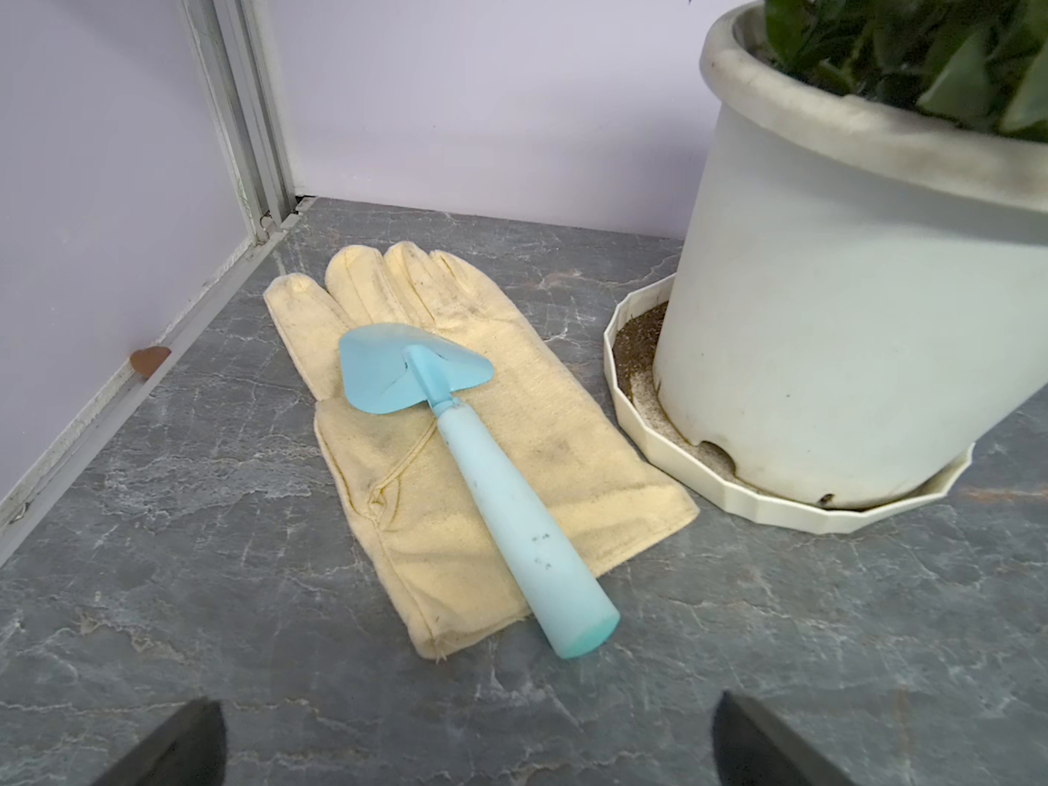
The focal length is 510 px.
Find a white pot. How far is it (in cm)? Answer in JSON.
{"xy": [910, 263], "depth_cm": 14.0}
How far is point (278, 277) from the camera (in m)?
0.343
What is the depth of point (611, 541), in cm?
20.6
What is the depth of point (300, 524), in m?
0.219
